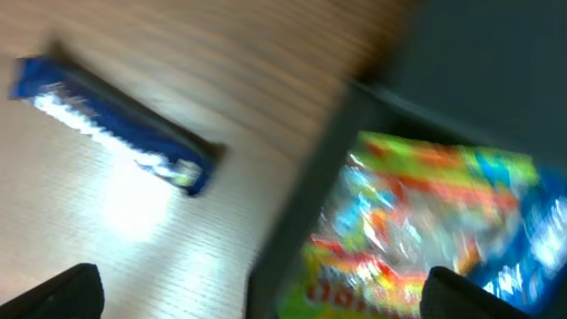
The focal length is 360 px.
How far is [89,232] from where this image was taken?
0.28 m

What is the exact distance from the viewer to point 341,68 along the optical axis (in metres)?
0.25

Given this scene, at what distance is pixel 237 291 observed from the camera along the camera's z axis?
309 mm

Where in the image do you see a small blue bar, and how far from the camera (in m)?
(113,127), 0.231 m

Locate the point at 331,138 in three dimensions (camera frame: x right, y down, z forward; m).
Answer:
(0.031, -0.013, 0.238)

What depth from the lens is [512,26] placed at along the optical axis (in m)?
0.19

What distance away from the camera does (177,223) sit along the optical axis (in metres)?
0.28

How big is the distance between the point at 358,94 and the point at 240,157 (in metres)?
0.10

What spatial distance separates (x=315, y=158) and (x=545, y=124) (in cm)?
12.9

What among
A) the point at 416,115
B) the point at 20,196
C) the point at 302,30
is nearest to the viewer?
the point at 416,115

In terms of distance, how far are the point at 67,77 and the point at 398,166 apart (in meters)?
0.23

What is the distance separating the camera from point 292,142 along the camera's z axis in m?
0.26

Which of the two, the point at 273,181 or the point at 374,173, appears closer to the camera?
the point at 374,173

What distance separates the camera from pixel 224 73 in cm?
24.5

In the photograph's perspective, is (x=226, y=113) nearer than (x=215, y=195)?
Yes

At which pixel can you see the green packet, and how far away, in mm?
(412,235), 265 mm

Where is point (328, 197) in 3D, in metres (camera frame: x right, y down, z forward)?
(0.023, 0.020, 0.190)

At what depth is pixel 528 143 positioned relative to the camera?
0.19 m

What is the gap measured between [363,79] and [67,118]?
0.650ft
